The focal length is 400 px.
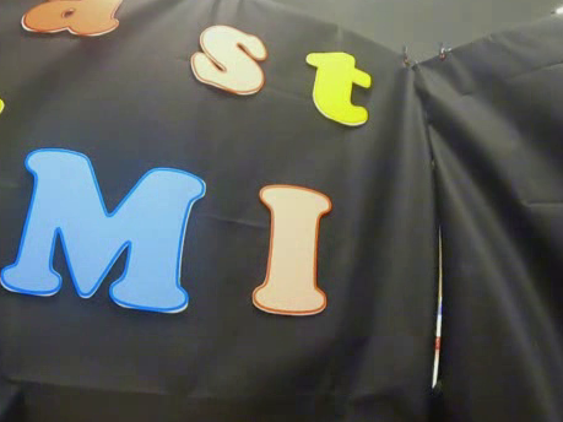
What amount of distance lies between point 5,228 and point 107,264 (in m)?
0.181

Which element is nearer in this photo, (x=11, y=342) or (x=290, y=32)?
(x=11, y=342)

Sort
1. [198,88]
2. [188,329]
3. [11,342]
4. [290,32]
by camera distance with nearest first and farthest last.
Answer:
1. [11,342]
2. [188,329]
3. [198,88]
4. [290,32]

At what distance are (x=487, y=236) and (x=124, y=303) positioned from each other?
0.782 metres

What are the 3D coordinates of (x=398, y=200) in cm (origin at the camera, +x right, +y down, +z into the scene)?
(27.5, -3.5, 90.4)

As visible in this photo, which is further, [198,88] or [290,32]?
[290,32]

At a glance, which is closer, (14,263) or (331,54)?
(14,263)

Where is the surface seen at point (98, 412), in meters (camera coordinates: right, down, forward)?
(-0.278, 0.342, 0.476)

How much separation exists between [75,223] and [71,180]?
84 mm

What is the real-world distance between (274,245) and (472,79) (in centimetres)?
86.2

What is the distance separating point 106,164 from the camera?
0.614 m

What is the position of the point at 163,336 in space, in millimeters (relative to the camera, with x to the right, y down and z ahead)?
(-184, 221, 565)

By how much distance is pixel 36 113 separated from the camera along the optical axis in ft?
1.917

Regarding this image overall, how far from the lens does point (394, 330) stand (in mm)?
767

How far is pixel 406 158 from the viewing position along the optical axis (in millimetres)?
970

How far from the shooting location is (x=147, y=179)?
639mm

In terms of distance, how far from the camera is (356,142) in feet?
3.114

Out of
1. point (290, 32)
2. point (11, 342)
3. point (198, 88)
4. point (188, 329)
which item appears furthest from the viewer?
point (290, 32)

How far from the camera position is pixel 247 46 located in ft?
2.994

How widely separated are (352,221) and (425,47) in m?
0.994

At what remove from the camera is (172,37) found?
2.639 ft

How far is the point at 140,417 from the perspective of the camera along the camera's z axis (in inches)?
19.81

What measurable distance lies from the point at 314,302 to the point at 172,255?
0.285 m
